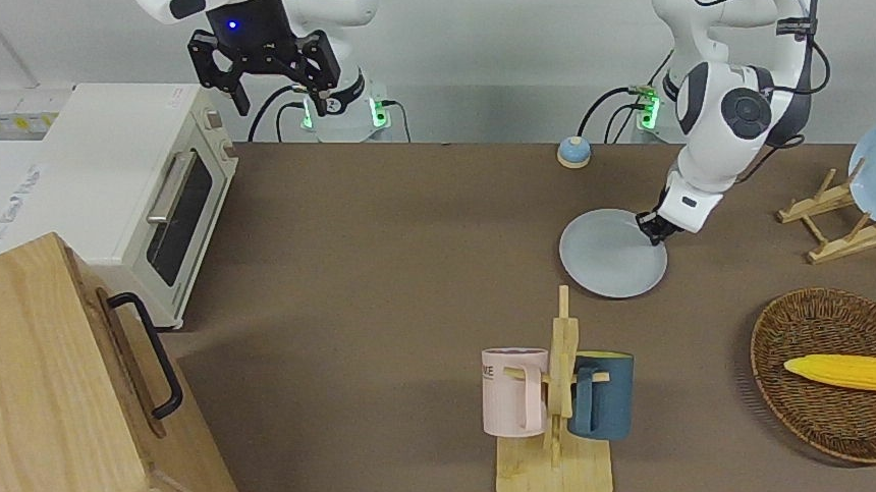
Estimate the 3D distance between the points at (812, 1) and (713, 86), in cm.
17.8
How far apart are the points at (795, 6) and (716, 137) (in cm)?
22.7
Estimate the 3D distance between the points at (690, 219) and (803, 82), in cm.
24.5
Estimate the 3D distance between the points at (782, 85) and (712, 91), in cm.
11.0
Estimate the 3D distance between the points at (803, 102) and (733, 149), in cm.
15.1
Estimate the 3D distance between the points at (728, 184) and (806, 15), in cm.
24.9
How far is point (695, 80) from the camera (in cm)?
87.0
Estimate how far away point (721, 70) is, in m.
0.861
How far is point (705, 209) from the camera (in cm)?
90.0
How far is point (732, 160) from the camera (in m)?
0.825
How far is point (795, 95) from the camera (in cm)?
86.7
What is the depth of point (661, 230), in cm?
104.9
